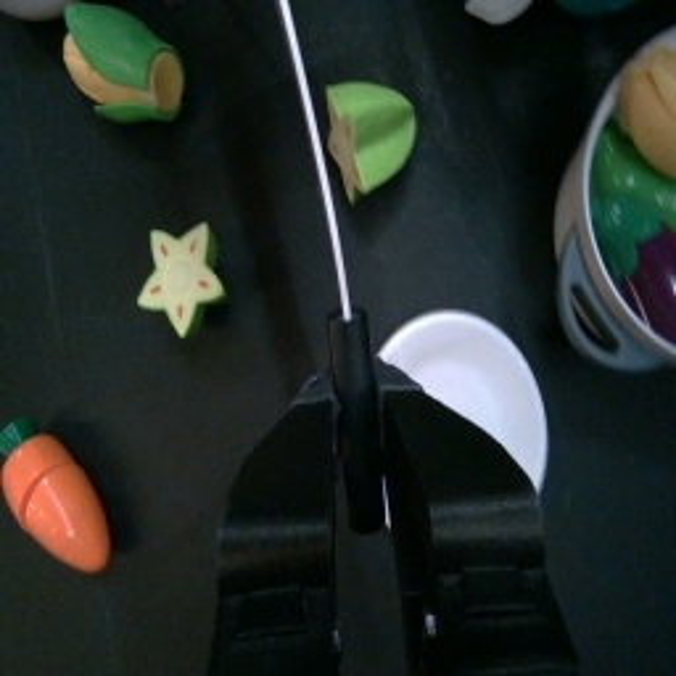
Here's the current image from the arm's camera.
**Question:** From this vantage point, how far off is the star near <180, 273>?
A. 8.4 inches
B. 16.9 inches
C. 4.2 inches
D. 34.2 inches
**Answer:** A.

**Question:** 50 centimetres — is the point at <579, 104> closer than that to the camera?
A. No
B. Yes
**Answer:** B.

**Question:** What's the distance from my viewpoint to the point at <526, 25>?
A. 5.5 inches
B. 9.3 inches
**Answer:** B.

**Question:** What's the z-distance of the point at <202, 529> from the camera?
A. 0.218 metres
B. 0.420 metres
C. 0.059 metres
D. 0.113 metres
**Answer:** A.

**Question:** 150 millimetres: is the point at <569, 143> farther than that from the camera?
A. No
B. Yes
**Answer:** B.

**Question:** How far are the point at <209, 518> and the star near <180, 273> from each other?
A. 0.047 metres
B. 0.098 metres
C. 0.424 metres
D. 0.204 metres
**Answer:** B.

